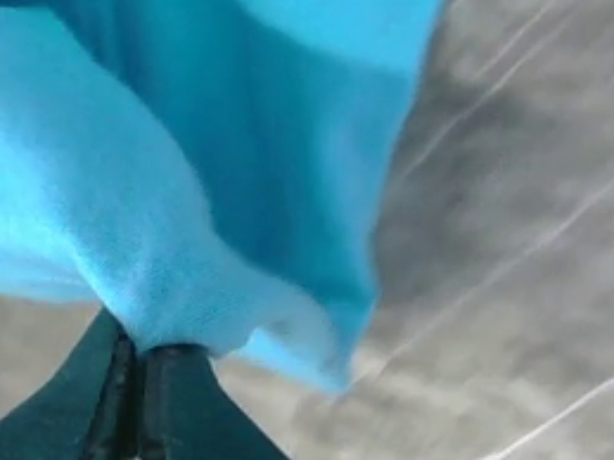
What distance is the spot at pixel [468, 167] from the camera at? 0.223 metres
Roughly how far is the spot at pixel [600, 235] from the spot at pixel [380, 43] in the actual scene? 0.068 metres
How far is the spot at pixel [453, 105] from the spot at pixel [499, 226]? 0.032 metres
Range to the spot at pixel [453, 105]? 0.216 metres
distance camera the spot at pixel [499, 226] 0.229 metres
